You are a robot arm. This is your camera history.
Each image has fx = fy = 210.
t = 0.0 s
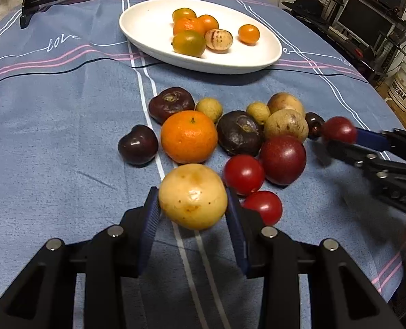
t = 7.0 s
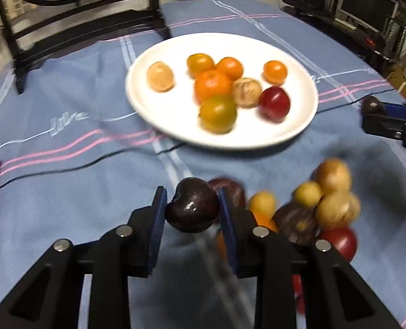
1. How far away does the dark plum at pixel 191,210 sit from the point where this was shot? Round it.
About 0.10 meters from the camera.
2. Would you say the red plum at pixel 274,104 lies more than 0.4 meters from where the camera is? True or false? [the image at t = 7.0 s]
false
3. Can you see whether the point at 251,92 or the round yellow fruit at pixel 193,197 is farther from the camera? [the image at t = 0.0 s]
That would be the point at 251,92.
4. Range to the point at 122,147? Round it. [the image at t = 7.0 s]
About 0.20 meters.
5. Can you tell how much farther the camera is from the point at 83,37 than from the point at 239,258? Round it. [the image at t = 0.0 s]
It's 0.15 meters farther away.
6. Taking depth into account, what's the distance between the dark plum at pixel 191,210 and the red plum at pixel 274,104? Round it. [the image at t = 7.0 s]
roughly 0.17 meters
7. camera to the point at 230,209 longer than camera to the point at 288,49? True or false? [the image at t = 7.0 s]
false
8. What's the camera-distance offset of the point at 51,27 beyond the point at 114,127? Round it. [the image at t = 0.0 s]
Close to 0.07 meters.
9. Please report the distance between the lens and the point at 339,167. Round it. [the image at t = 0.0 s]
Around 0.20 meters.
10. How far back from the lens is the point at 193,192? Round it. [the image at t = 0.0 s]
That's 0.10 meters.
